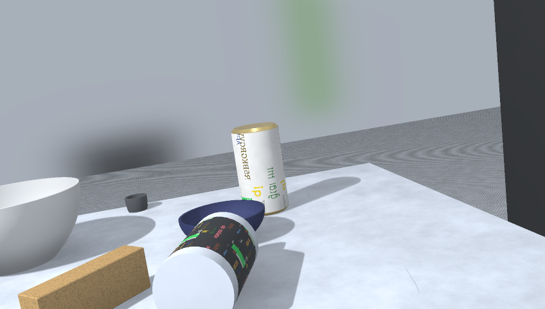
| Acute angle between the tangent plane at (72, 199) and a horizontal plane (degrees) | 81° |
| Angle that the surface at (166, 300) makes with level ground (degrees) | 90° |
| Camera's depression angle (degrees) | 10° |
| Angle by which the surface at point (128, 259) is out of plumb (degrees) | 0° |
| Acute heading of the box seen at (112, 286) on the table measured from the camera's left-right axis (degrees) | 57° |
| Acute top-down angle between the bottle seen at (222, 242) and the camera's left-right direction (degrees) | 81° |
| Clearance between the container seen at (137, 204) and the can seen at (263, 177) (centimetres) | 18 cm |
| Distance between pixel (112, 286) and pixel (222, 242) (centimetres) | 13 cm |
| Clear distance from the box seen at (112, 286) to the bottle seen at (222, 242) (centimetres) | 5 cm |
